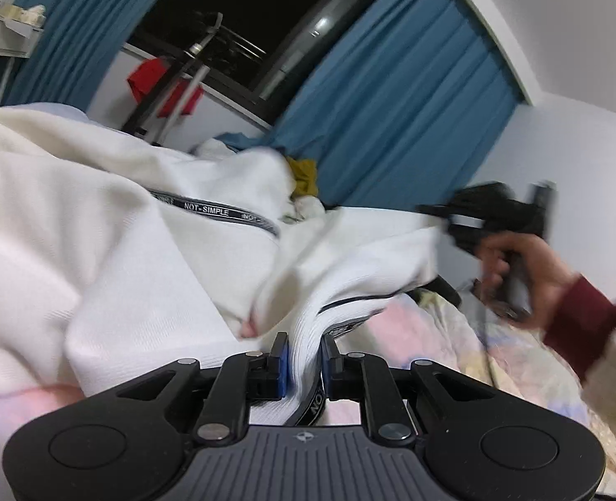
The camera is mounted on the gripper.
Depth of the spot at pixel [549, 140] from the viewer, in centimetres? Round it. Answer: 176 cm.
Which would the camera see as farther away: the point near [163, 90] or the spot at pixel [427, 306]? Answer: The spot at pixel [427, 306].
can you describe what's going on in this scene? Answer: a black gripper is holding a piece of white fabric with dark bands on it, over a bed-like surface with pale multicolored bedding. on the right, a hand in a dark red sleeve is holding a blurry black device near the other end of the fabric. blue curtains hang by a dark window in the background.
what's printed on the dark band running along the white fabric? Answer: the dark band has the words "not-simple" on it in light letters.
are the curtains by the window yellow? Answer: no, the curtains are blue.
